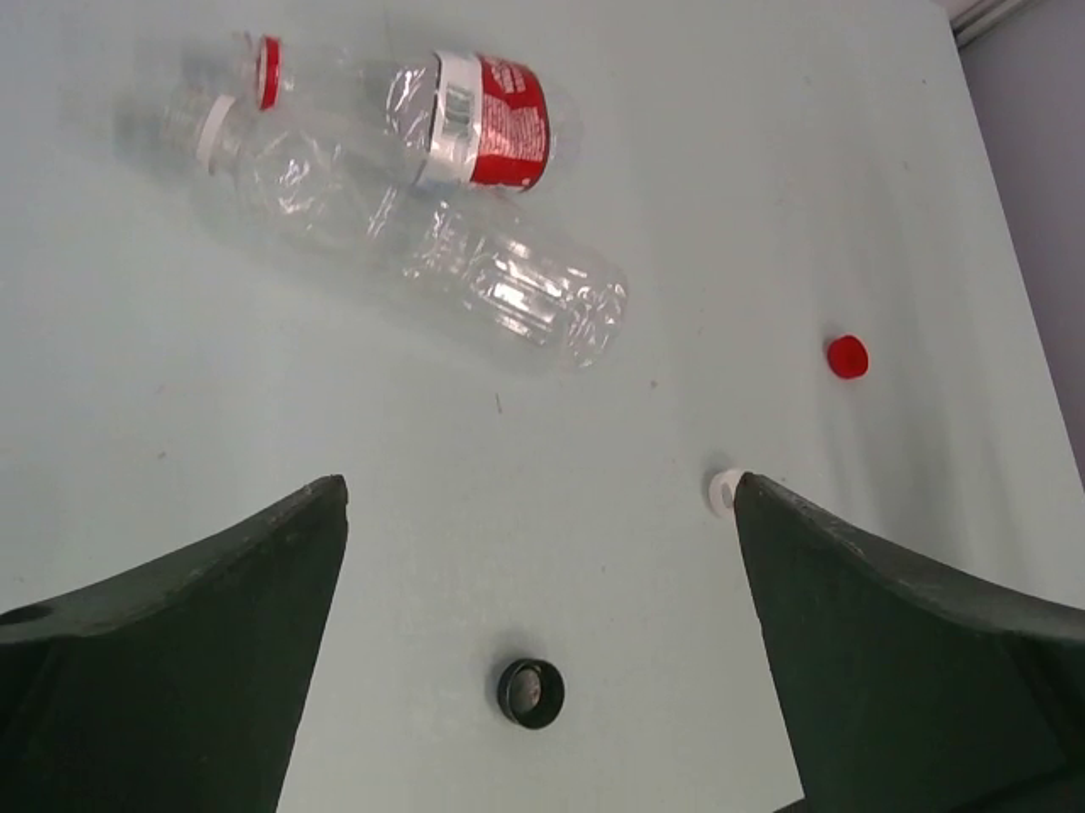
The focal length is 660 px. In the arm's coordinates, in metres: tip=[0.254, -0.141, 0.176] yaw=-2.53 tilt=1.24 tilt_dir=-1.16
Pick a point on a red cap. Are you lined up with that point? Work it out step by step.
Red cap: at (845, 354)
Where the gripper would land if lowered straight down: (355, 553)
Gap right in the picture ≈ 0.338 m
Gap up in the picture ≈ 0.153 m
Picture right, in the arm's axes = (cos(yaw), sin(yaw)) = (cos(-2.53), sin(-2.53)) = (-0.819, -0.574)
Picture up, in the arm's axes = (-sin(yaw), cos(yaw)) = (0.574, -0.819)
Move = gap right * picture right + gap up * picture up = 0.338 * (-0.819, -0.574) + 0.153 * (0.574, -0.819) = (-0.189, -0.319) m
Goal = tip + move = (0.254, -0.141) + (-0.189, -0.319) = (0.065, -0.460) m
Length of the move = sqrt((-0.189)^2 + (-0.319)^2) = 0.371 m
Lined up (within 0.02 m)? 0.371 >= 0.02, so no
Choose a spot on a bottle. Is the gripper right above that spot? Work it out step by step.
Bottle: at (314, 178)
Where the gripper would land if lowered straight down: (355, 553)
Gap right in the picture ≈ -0.036 m
Gap up in the picture ≈ 0.170 m
Picture right, in the arm's axes = (cos(yaw), sin(yaw)) = (cos(-2.53), sin(-2.53)) = (-0.819, -0.574)
Picture up, in the arm's axes = (-sin(yaw), cos(yaw)) = (0.574, -0.819)
Move = gap right * picture right + gap up * picture up = -0.036 * (-0.819, -0.574) + 0.170 * (0.574, -0.819) = (0.127, -0.119) m
Goal = tip + move = (0.254, -0.141) + (0.127, -0.119) = (0.381, -0.260) m
Length of the move = sqrt(0.127^2 + (-0.119)^2) = 0.174 m
Lined up (within 0.02 m)? 0.174 >= 0.02, so no
